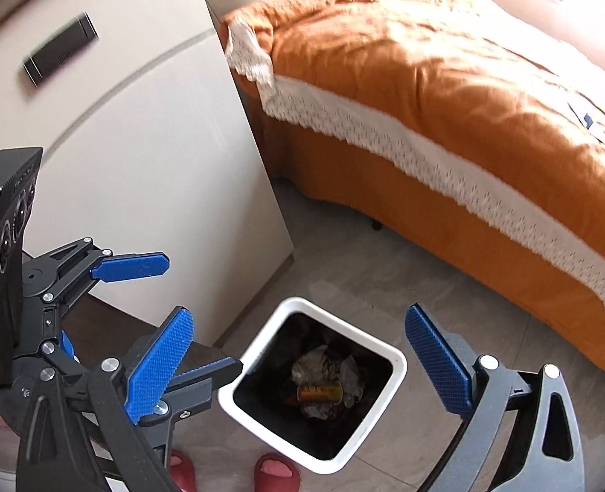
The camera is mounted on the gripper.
Tell me whether point (158, 221) is closer to the camera than point (227, 225).
(1) No
(2) Yes
2
For this image, is point (130, 119) less than 10 cm away from the camera?
(1) Yes
(2) No
2
Estimate how far from the lens point (180, 86) is.
(1) 43.7 cm
(2) 22.9 cm
2
Point (96, 260) vs point (495, 325): is the first one nearer the camera?
(1) Yes
(2) No
1
How far does point (227, 225) sit from point (180, 86)?
(1) 12.1 cm
(2) 23.9 cm
(3) 47.2 cm
2
I'd like the distance from the camera to point (484, 103).
(1) 12.1 cm
(2) 25.9 cm
(3) 17.7 cm
(4) 8.2 cm
2
